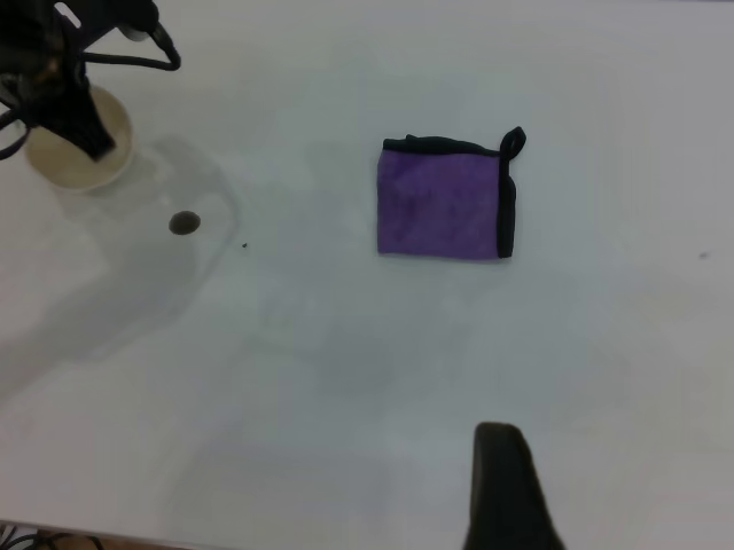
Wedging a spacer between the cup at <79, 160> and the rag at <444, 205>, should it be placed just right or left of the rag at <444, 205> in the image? left
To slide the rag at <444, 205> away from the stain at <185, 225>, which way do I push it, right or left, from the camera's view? right
